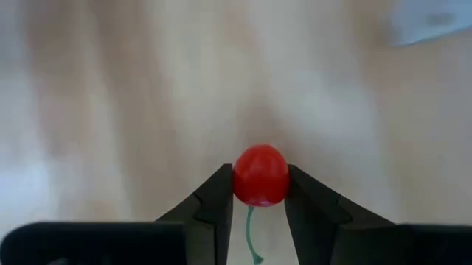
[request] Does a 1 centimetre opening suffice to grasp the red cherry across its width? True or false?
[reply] false
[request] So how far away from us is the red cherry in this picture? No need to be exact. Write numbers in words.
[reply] nine centimetres
